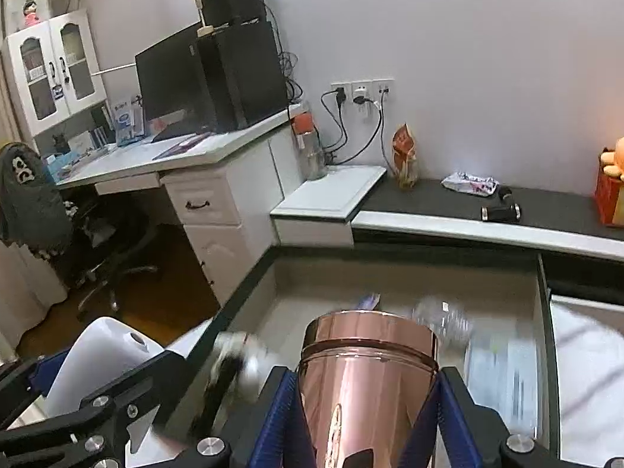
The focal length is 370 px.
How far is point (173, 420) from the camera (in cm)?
24.6
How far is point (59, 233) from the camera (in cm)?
116.7
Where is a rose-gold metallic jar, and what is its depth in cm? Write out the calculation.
Pixel: (367, 367)
Edge pixels: (301, 391), (418, 412)
Apparent span = √((418 - 301)² + (412 - 391)²) = 119 px
True span ≈ 3.4 cm
Distance from the camera = focal length × true span / apparent span = 370 × 3.4 / 119 = 10.6 cm
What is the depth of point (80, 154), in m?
1.683
